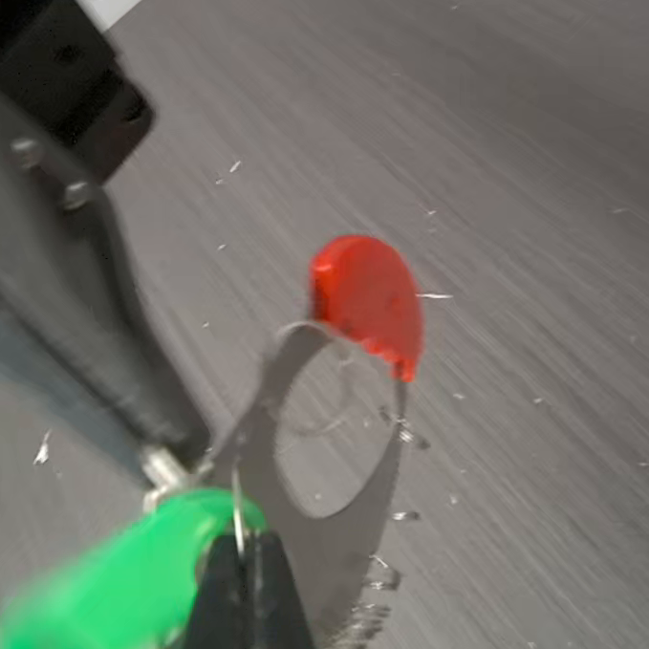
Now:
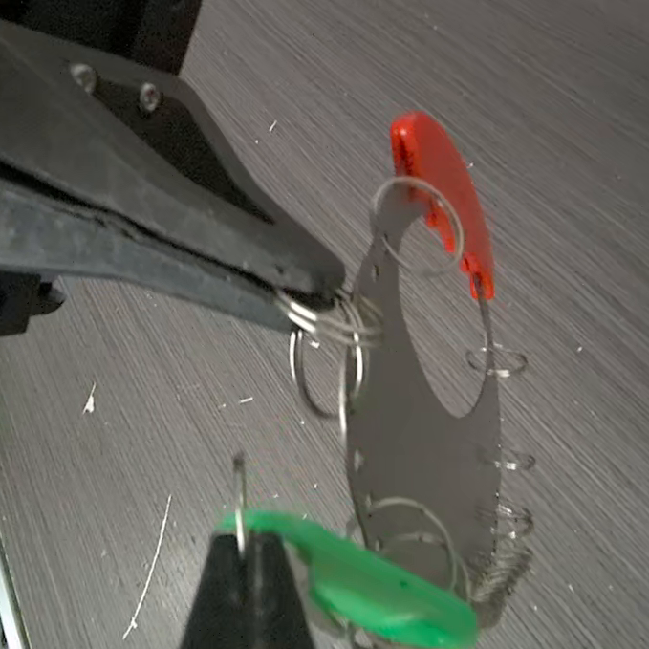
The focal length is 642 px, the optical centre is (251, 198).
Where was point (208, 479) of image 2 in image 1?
hidden
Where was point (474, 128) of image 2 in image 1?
[434, 175]
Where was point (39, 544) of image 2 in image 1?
out of view
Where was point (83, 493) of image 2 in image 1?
[33, 550]
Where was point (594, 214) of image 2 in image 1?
[550, 265]
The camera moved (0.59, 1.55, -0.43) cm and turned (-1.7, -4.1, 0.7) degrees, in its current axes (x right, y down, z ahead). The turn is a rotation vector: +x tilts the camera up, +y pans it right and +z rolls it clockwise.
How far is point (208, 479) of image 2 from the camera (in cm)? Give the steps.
Match in image 1: hidden, so can't triangulate
Estimated depth ≈ 41.4 cm
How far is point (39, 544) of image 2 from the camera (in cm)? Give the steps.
Match in image 1: out of view, so can't triangulate
Estimated depth ≈ 44.5 cm
